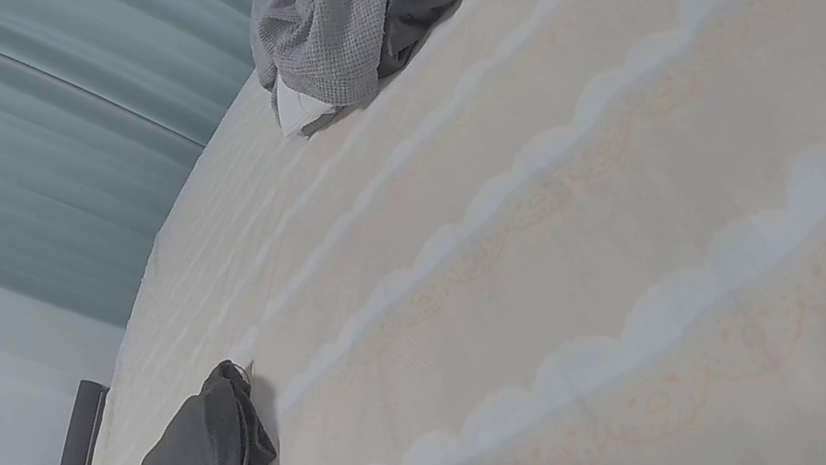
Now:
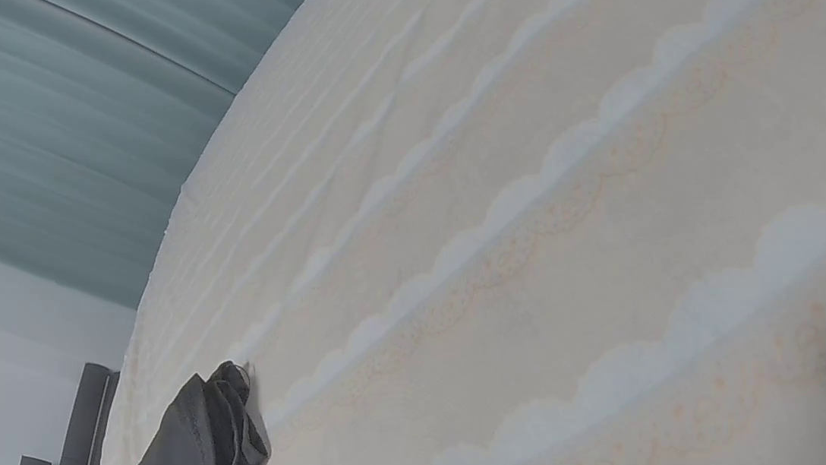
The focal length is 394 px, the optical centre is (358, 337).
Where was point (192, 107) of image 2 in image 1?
[158, 153]
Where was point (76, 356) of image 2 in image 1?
[71, 373]
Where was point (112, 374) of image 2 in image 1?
[104, 390]
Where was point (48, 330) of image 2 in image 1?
[44, 350]
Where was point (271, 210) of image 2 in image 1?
[166, 363]
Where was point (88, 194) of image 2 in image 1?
[73, 228]
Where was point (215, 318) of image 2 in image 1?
[142, 425]
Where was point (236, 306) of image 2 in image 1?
[148, 428]
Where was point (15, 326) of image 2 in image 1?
[13, 348]
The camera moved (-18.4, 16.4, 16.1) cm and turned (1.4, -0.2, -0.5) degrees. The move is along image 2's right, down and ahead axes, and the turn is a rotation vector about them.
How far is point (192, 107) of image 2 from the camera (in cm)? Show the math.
In image 1: (158, 153)
Lens distortion: too large to triangulate
Depth by eye ~ 144.1 cm
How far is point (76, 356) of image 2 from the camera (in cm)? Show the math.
In image 1: (71, 373)
Lens distortion: too large to triangulate
Depth by eye ~ 204.7 cm
